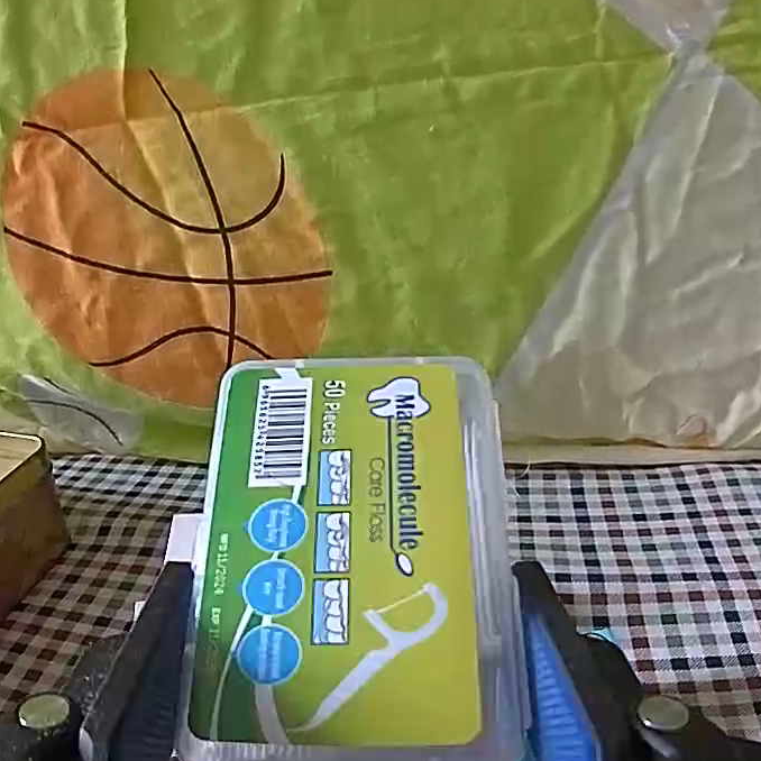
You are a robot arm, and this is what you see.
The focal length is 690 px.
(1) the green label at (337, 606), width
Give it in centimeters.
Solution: Approximately 4 cm
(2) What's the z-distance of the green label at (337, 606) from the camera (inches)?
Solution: Approximately 4 in
